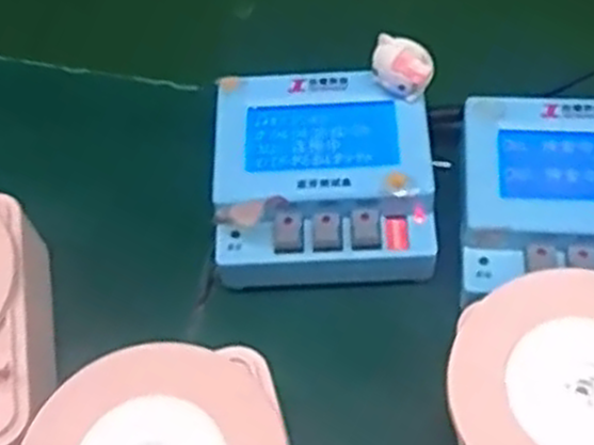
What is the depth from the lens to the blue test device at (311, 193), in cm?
41.0
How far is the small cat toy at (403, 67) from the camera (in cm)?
40.3
